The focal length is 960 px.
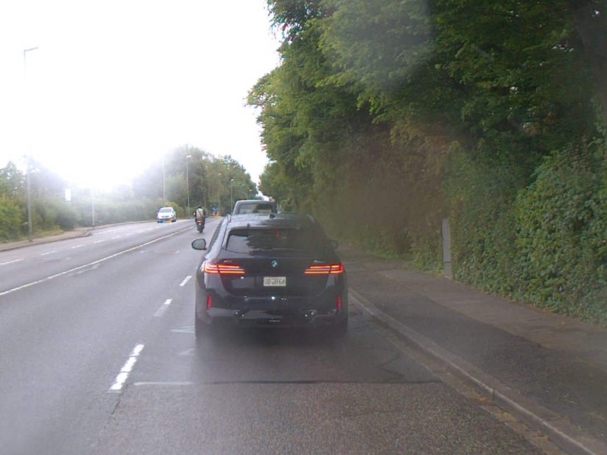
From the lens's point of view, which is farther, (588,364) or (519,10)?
(519,10)

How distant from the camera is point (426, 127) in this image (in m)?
20.3

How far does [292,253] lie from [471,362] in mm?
2467

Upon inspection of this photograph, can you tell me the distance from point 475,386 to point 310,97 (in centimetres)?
2339

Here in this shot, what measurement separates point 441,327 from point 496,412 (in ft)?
14.5

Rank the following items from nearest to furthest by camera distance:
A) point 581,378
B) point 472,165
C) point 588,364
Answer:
point 581,378
point 588,364
point 472,165

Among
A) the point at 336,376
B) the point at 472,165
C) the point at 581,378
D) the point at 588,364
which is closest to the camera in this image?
the point at 581,378

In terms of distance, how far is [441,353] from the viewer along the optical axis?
405 inches

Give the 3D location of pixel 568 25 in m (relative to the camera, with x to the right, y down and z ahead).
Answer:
(3.30, -2.40, 12.13)

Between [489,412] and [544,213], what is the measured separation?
583 centimetres

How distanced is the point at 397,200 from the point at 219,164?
54.4 ft

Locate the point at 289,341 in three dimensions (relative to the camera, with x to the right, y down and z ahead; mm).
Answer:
(-163, 1216, 10807)

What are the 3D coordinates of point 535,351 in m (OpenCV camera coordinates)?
(2.33, 1.19, 9.84)

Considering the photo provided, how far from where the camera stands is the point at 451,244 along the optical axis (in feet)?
61.6

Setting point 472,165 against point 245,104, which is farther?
point 245,104

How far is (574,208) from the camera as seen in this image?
12.0m

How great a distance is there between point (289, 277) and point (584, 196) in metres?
3.70

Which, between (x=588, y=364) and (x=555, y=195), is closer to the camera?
(x=588, y=364)

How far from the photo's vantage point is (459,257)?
18.5 metres

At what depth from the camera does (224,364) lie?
10.6 m

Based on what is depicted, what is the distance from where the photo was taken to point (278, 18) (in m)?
32.1

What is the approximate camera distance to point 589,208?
11.8 meters

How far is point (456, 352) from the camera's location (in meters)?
10.1
